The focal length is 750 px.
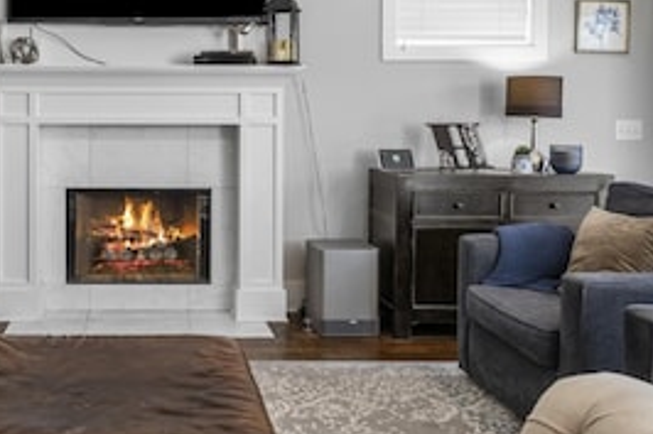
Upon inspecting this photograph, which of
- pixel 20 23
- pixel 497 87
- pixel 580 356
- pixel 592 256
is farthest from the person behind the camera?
pixel 497 87

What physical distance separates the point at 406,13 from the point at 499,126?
0.87m

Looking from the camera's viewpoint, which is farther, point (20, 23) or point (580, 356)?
point (20, 23)

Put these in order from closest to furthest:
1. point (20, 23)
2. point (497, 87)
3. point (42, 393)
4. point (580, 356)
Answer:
point (42, 393), point (580, 356), point (20, 23), point (497, 87)

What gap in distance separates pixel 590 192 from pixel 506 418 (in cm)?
166

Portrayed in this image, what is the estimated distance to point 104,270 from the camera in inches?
173

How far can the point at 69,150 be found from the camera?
4.17m

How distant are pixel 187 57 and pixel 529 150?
201 centimetres

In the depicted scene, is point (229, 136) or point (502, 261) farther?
point (229, 136)

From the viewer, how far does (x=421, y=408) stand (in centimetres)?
328

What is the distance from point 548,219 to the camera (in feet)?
14.4

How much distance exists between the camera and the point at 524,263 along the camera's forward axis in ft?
11.8

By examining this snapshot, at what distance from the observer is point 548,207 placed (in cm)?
441

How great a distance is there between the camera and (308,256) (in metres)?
4.40

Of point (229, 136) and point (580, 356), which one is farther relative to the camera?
point (229, 136)

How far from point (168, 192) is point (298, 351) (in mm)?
1213

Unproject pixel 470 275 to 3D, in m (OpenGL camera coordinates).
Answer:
(0.58, -0.23, -3.60)

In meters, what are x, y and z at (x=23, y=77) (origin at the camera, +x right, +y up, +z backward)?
(-1.66, 0.76, -3.87)

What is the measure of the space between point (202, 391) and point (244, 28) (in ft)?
8.97

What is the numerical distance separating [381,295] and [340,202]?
0.59m

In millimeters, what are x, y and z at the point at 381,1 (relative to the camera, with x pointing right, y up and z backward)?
(313, 1285, -4521)

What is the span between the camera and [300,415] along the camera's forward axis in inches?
122

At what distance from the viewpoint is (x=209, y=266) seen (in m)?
4.48
